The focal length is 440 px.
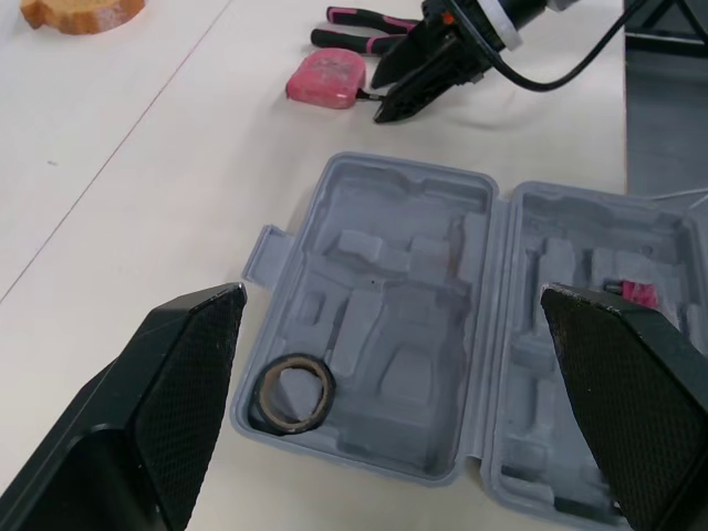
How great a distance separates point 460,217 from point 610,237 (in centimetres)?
9.5

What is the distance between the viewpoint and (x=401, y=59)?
1.126ft

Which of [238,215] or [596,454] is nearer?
[596,454]

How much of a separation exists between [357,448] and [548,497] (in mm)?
92

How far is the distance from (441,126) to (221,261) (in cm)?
19.9

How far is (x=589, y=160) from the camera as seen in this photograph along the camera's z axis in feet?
1.048

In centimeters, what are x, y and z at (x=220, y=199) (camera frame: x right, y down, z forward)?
(-10.0, -4.7, 31.8)

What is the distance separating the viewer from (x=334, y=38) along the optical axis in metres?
0.396

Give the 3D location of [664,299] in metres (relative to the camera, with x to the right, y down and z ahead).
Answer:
(0.177, 0.021, 0.247)

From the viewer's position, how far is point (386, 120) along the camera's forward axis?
1.140ft

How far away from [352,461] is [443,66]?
0.264 meters

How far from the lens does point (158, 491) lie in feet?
0.201

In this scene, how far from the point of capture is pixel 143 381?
60mm

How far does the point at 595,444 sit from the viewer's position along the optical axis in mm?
79

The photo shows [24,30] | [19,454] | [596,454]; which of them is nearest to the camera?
[596,454]

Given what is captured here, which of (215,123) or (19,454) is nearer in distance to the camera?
(19,454)

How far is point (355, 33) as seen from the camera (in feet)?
1.358

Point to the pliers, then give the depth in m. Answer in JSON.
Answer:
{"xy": [354, 41], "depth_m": 0.392}
